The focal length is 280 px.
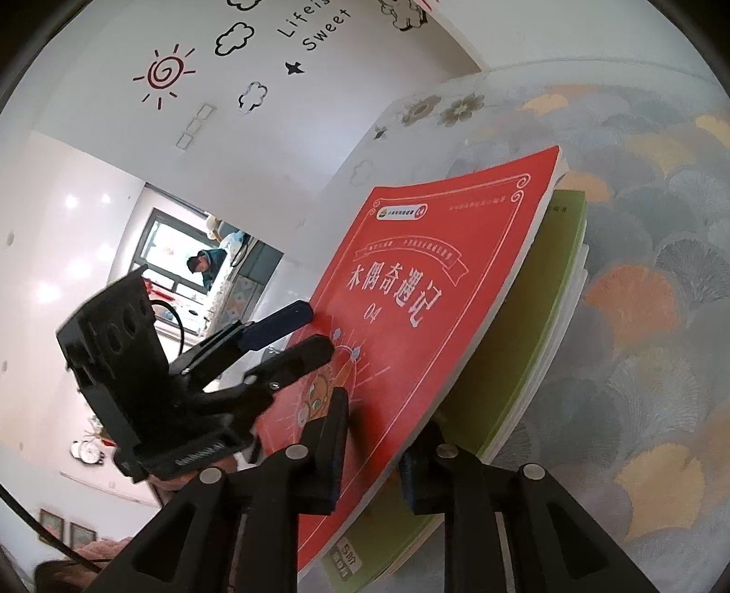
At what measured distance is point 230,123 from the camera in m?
1.074

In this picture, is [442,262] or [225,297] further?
[225,297]

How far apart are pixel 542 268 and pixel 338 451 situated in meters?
0.100

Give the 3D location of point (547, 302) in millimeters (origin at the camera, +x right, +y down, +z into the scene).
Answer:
(67, 1, 89)

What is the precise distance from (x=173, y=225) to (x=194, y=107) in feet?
9.919

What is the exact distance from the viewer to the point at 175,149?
1005mm

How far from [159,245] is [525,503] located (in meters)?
4.494

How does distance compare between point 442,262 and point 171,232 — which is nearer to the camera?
point 442,262

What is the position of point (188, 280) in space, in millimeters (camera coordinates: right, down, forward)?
(-2560, -279, 3579)

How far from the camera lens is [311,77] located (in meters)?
1.121

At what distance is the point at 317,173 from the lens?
4.408ft

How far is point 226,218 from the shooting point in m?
1.269

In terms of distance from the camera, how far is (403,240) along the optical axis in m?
0.152

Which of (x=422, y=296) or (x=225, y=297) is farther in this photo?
(x=225, y=297)

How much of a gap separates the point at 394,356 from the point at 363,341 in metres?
0.028

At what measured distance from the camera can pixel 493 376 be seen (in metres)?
0.095

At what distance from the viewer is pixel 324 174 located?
1361 mm
